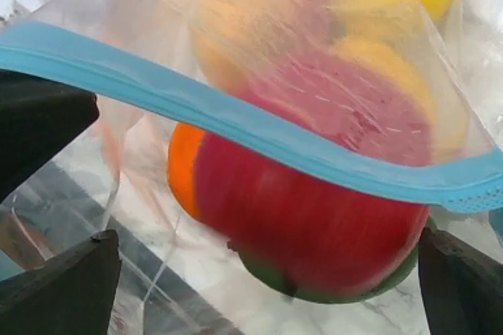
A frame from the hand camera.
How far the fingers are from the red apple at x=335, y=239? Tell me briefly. 0.019 meters in a straight line.
